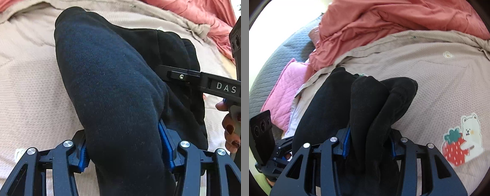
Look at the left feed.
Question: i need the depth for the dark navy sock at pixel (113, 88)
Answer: 3.5in

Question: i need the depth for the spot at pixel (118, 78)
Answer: 3.7in

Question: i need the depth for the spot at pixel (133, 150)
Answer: 3.2in

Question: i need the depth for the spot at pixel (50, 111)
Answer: 6.7in

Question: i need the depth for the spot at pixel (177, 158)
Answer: 2.8in

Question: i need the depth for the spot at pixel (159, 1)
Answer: 13.5in

